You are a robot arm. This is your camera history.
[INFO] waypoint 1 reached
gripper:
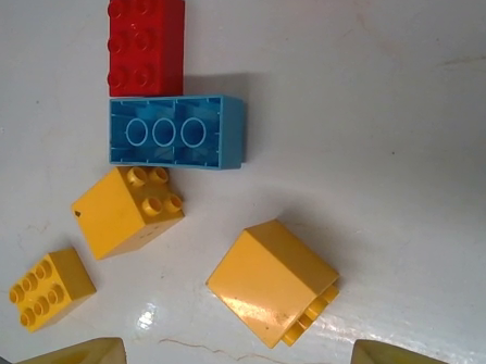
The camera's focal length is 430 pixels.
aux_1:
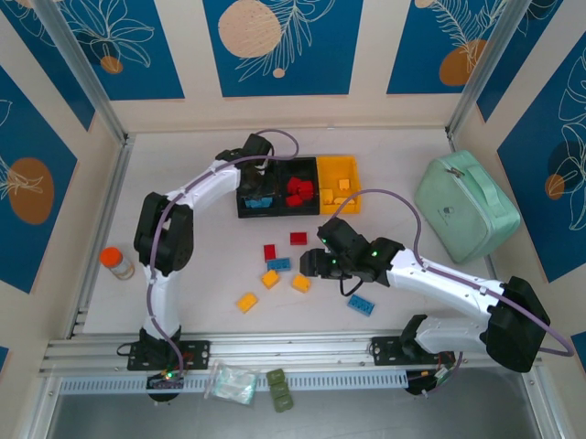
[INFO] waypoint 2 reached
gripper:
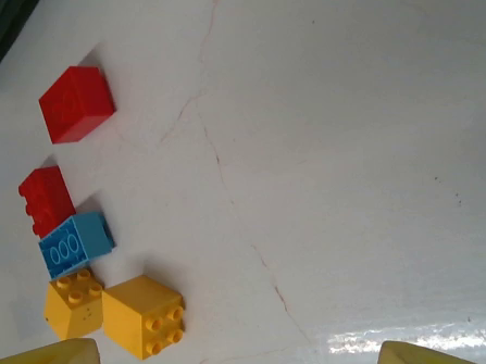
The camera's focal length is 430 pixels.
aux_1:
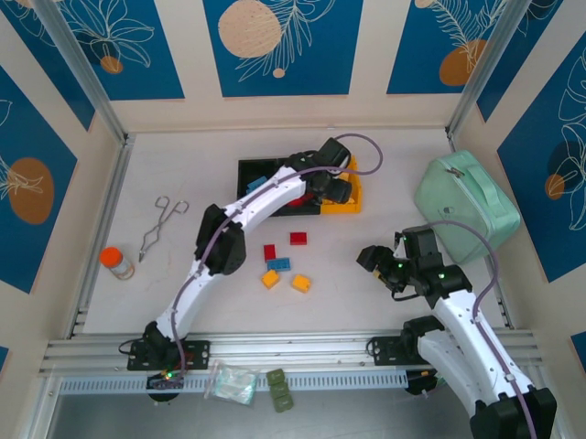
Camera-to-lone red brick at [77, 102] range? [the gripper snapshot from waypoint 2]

It's 25.1 centimetres away.

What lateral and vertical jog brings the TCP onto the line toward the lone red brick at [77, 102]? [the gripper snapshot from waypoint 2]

9.5 centimetres to the left and 1.5 centimetres up, then it's aligned.

